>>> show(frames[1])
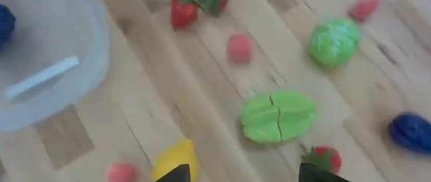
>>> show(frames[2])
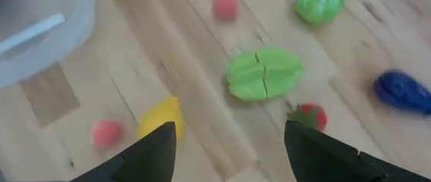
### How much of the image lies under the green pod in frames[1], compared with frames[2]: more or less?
less

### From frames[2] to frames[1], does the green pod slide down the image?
yes

